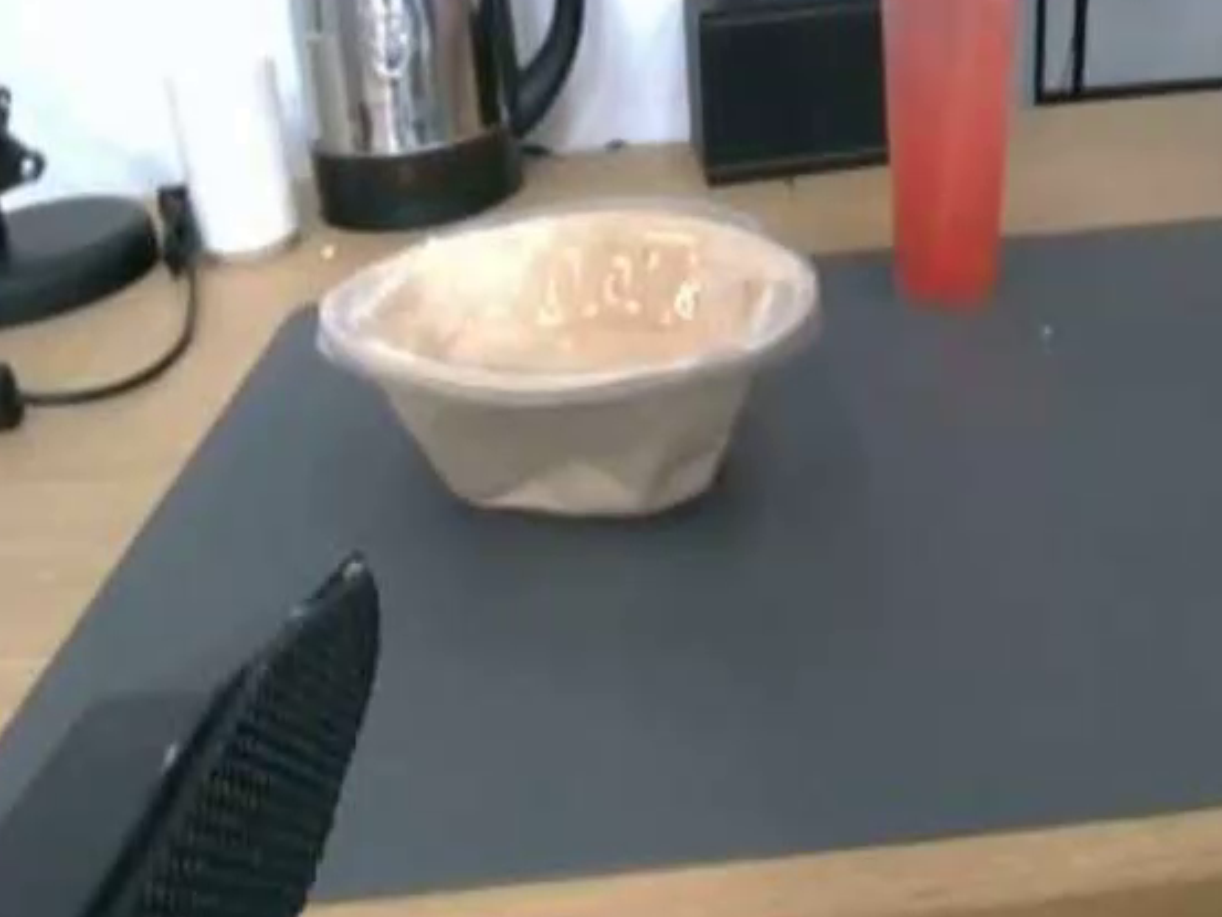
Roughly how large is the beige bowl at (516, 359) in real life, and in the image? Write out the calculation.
Physical span ≈ 17.3 cm
Endpoints: (332, 359), (774, 359)
Apparent span = 774 - 332 = 442 px
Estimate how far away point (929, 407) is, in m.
0.512
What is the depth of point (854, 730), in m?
0.349
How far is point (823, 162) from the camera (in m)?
0.807
